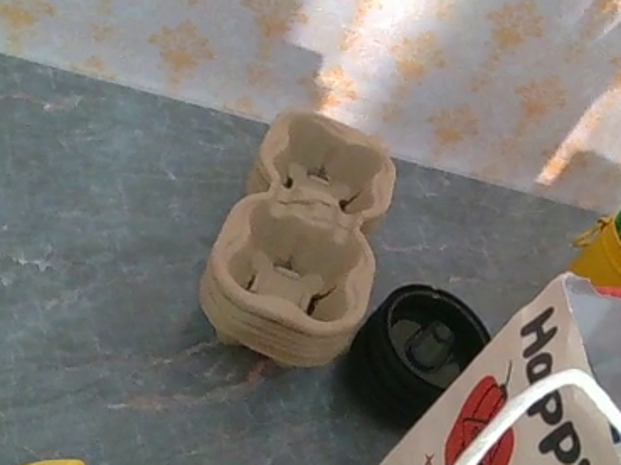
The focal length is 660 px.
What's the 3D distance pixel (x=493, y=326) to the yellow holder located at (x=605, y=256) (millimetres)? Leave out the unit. 110
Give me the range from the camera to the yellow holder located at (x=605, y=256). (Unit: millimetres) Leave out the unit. 532
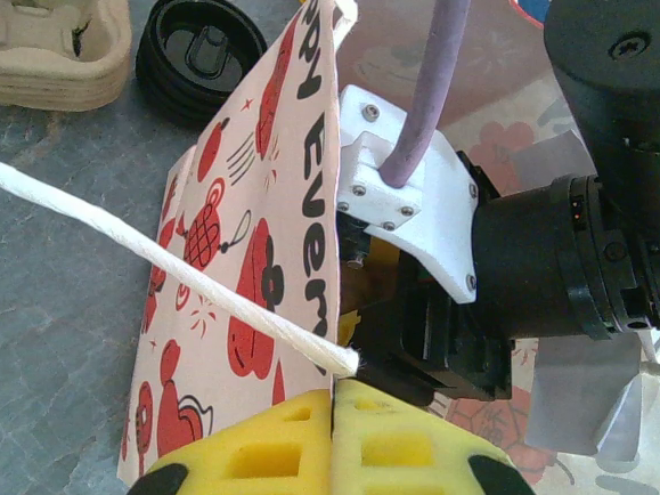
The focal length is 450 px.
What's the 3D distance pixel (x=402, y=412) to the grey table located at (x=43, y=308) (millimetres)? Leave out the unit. 294
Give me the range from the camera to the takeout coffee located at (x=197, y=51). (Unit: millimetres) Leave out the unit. 337
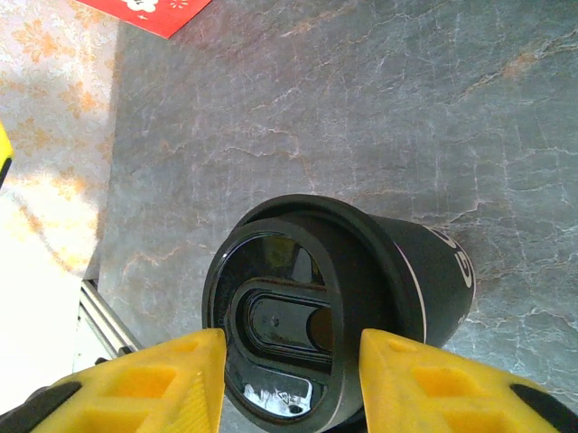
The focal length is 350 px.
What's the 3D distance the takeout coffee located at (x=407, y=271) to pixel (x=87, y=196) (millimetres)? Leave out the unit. 657
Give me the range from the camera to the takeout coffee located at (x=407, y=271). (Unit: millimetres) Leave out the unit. 110
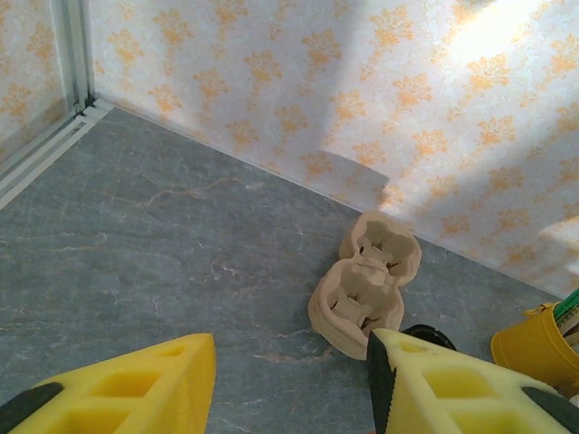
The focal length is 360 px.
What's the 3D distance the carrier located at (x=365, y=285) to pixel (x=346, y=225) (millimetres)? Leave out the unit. 170
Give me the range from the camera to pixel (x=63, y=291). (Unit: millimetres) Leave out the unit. 403
